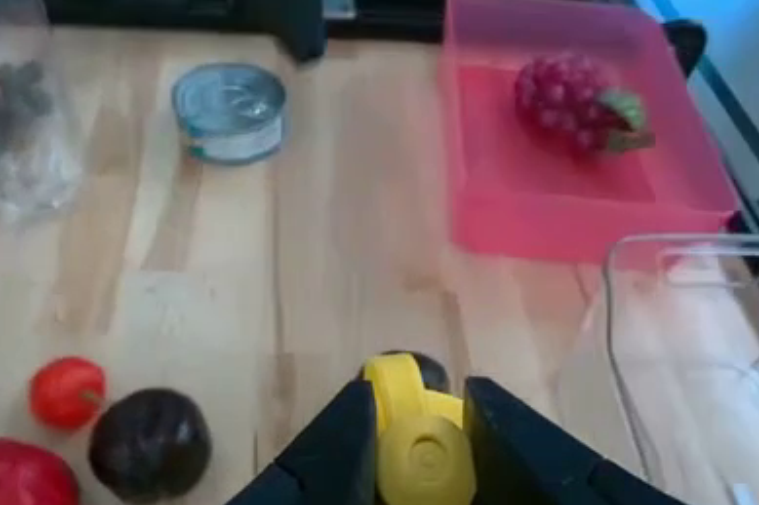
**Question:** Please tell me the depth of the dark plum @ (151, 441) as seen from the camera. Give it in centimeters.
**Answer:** 29.4 centimeters.

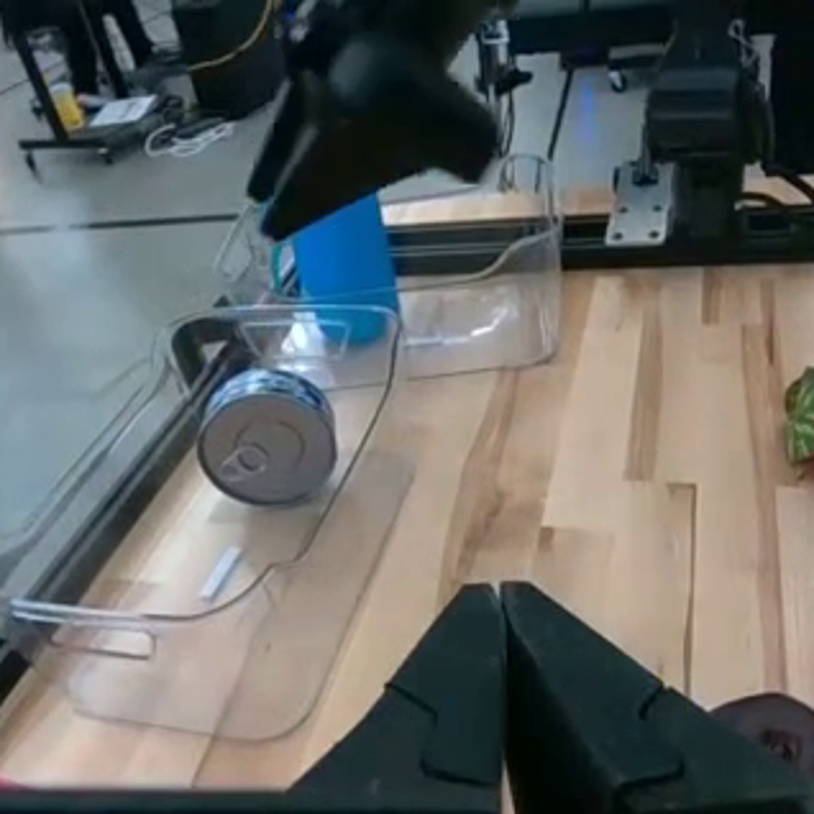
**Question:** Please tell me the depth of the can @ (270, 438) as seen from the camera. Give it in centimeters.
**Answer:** 51.3 centimeters.

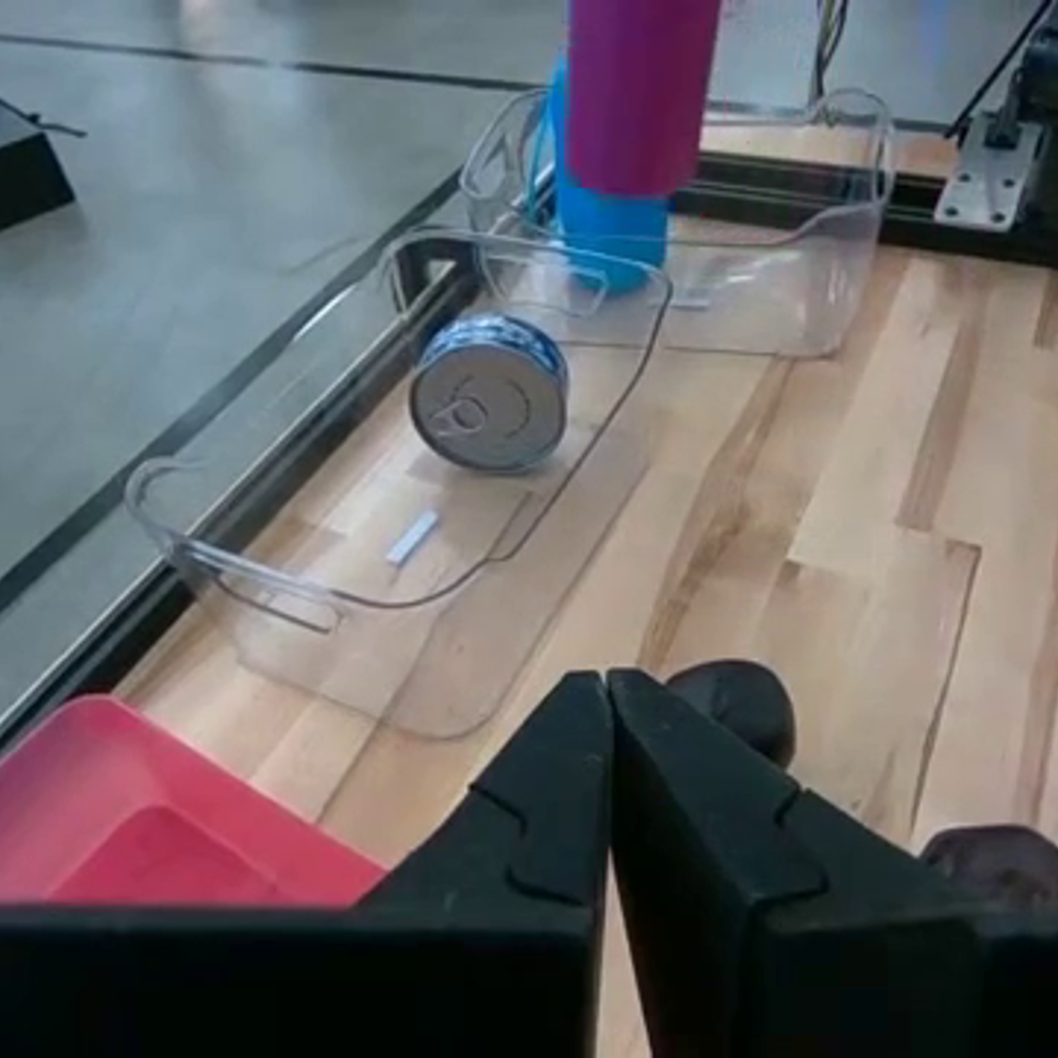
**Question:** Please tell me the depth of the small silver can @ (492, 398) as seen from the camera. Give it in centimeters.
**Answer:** 50.9 centimeters.

